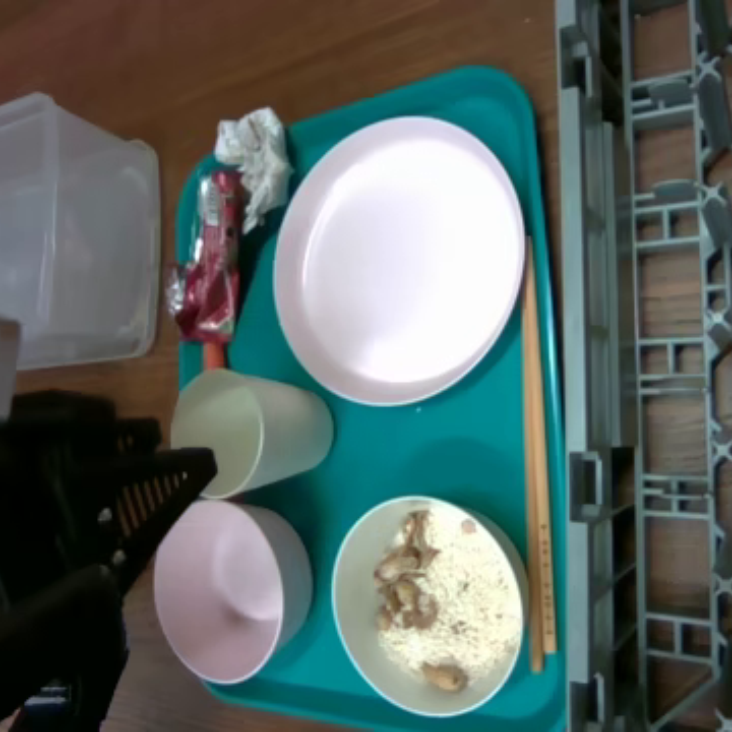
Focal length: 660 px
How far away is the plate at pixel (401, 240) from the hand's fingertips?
The gap is 14.5 inches.
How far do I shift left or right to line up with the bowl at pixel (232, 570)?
Probably 6.0 inches left.
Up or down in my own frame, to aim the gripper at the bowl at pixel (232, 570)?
It's down.
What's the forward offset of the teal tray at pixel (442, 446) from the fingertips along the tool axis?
Close to 11.5 inches.
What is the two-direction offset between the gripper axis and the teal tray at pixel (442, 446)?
Move 0.1 inches right and 6.0 inches down.
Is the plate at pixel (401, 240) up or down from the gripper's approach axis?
Go down.
